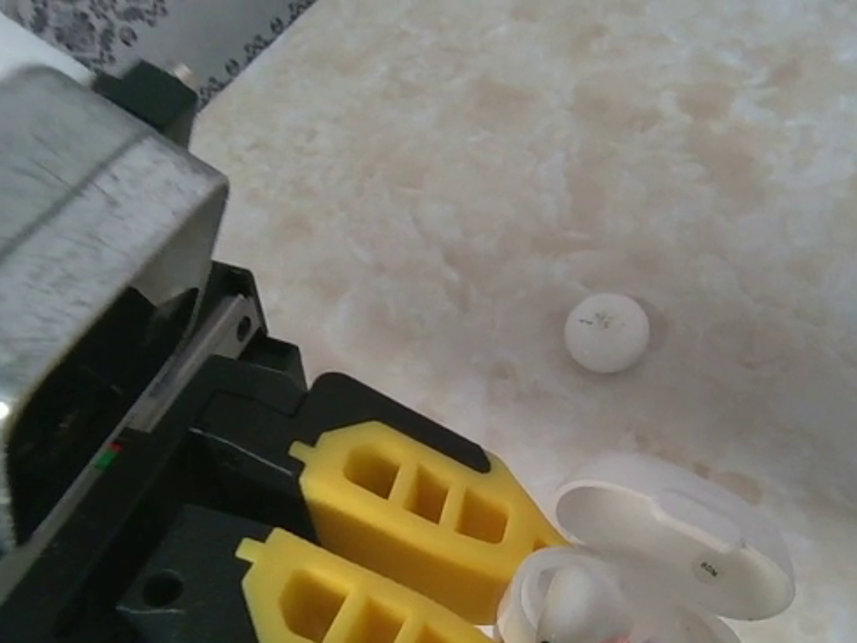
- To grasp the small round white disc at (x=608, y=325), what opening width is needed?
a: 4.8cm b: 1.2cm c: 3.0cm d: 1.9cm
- a
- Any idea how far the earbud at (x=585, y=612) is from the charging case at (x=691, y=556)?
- 2.2cm.
